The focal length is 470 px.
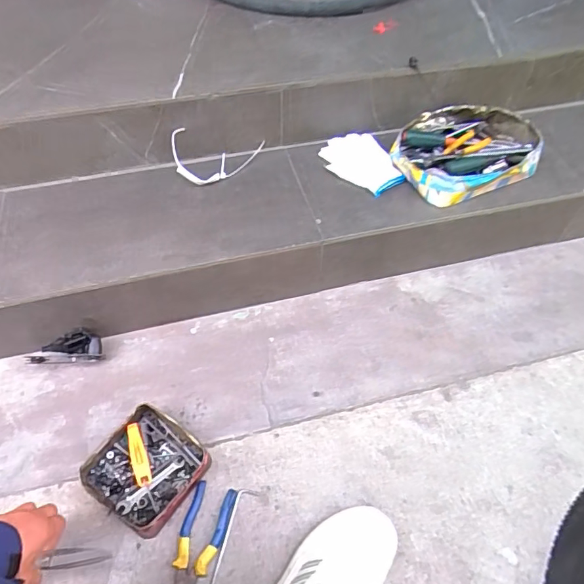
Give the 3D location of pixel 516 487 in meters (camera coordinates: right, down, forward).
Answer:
(0.365, 0.319, 0.764)

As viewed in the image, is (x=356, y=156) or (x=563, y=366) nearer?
(x=563, y=366)

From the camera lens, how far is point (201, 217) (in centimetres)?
89.8

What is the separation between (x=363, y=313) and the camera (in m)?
0.96

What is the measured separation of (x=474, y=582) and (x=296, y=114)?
0.86 metres

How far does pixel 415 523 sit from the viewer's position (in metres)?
0.73

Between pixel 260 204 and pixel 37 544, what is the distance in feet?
2.09

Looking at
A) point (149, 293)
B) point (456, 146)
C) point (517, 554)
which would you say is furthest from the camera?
point (456, 146)

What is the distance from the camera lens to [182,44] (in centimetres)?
93.9

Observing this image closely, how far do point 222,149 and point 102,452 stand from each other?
2.067 ft

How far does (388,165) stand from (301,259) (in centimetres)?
27.5

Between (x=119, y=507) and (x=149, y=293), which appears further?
(x=149, y=293)

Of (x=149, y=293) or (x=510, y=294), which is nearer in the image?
(x=149, y=293)

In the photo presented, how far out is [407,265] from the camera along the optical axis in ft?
3.29

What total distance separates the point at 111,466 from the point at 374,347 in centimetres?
51.1

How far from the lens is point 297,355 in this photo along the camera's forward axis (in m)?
0.90

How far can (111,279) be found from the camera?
0.82 m

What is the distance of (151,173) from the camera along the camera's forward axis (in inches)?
38.72

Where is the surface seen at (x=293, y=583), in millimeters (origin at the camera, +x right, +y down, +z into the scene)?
(2, 392, 630)

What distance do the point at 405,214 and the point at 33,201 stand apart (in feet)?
2.43

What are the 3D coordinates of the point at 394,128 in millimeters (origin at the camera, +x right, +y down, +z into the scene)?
(221, -353, 1015)

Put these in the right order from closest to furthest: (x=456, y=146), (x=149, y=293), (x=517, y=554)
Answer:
(x=517, y=554) → (x=149, y=293) → (x=456, y=146)

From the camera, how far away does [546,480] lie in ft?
2.52
